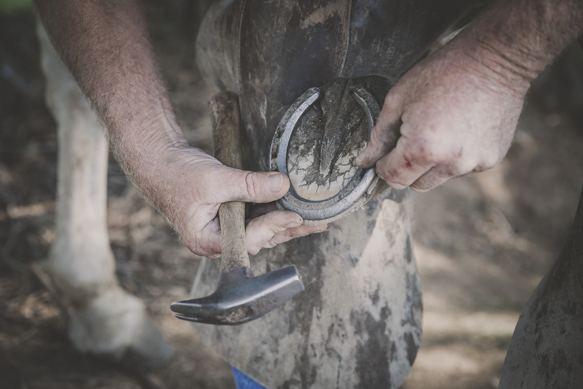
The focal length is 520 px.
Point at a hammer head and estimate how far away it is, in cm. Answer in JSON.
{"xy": [241, 297], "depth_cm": 44.0}
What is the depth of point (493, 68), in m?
0.44
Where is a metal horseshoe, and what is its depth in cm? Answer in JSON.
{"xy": [355, 184], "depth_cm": 51.1}
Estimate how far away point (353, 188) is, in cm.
50.9
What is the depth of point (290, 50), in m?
0.57
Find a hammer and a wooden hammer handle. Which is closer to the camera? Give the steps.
Hammer: pixel (235, 257), depth ~ 48.0 cm
Wooden hammer handle: pixel (229, 159), depth ~ 58.1 cm
Compare the depths: 48.0 < 58.1
Closer to the camera: hammer
